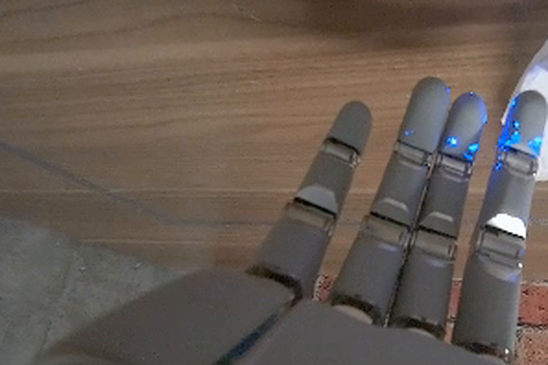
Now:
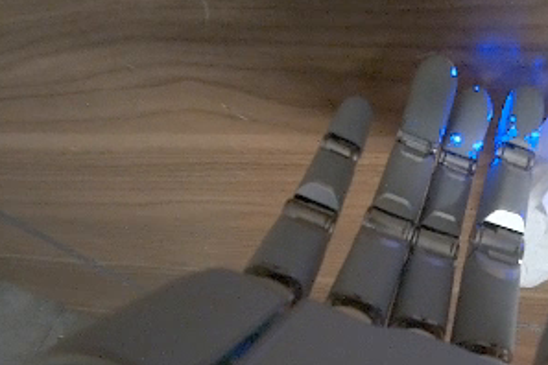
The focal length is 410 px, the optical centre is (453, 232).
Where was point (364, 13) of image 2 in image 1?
out of view
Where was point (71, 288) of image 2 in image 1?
[84, 220]
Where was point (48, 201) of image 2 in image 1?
[55, 129]
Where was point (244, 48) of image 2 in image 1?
out of view
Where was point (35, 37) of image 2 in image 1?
out of view
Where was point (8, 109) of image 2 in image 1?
[4, 28]
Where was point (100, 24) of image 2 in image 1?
out of view
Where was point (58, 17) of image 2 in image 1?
out of view
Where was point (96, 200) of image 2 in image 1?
[105, 123]
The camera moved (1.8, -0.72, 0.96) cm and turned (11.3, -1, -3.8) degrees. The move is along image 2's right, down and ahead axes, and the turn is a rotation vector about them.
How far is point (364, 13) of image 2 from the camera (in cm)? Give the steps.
Match in image 1: out of view, so can't triangulate
Depth by eye ≈ 14.4 cm
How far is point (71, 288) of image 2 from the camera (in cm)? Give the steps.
Match in image 1: (84, 220)
Lens distortion: small
With the camera's turn undone = (84, 220) rotated by (-11.3, 1, 3.8) degrees = (93, 277)
Shift in x = 93 − 71 = 22 px
Pixels from centre = 93 − 453 = -360 px
Depth = (focal length × move right − pixels from centre × move ahead) ÷ shift = (410 × 1.8 − (-360) × 0.96) ÷ 22 = (738 − (-345.6)) ÷ 22 = 1083.6 ÷ 22 = 49.3 cm
